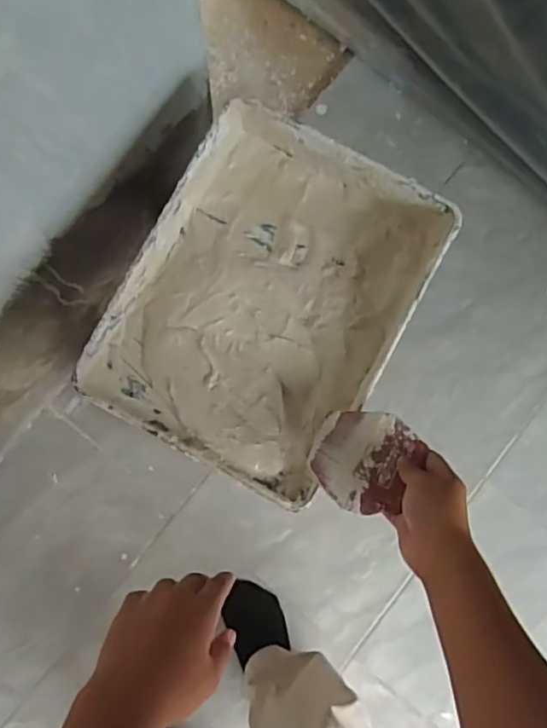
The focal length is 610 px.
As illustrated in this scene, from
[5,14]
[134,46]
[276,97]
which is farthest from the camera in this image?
[276,97]

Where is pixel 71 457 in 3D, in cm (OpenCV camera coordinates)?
(-36.1, 16.7, 109.4)

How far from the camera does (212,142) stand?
2.068 ft

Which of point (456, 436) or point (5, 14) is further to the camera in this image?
point (456, 436)

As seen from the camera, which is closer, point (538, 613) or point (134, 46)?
point (134, 46)

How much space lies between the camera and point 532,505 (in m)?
1.088

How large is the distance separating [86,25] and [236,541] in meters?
0.835

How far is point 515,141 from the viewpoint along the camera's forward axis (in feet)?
3.301

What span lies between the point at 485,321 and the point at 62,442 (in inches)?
31.20

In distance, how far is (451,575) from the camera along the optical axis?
45.3cm

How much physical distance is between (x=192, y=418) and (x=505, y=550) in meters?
0.732

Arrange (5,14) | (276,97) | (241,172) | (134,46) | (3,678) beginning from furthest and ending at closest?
1. (276,97)
2. (3,678)
3. (241,172)
4. (134,46)
5. (5,14)

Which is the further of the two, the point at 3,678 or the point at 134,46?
the point at 3,678

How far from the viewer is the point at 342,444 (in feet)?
1.932

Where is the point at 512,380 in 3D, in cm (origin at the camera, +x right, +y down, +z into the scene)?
(43.7, 3.0, 111.1)

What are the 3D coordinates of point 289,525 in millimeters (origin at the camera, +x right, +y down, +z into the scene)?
(29, 287, 1084)

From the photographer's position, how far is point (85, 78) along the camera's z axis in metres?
0.533

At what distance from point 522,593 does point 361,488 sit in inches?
26.48

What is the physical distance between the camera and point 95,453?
1.096 meters

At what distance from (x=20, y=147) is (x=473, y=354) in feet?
2.756

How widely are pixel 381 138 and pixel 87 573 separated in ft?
3.178

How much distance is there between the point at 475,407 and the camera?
1109mm

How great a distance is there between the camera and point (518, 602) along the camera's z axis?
1.077 metres
